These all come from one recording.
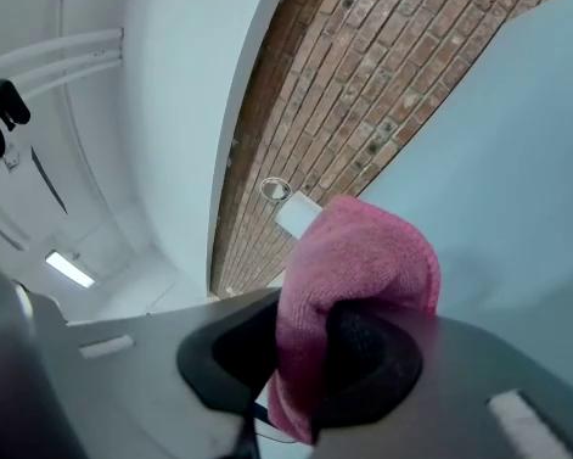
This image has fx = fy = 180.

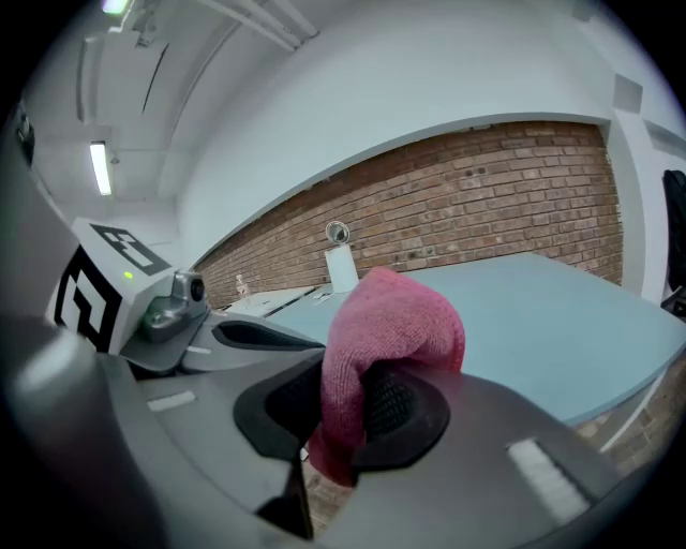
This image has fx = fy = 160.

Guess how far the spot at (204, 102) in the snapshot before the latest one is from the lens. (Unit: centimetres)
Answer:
68.1
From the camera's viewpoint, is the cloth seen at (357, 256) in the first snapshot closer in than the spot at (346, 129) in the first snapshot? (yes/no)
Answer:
yes
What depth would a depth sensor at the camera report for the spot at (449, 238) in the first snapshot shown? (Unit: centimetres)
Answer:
22.1
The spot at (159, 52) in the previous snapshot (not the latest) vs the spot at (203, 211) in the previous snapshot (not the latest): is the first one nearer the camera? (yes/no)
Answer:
yes
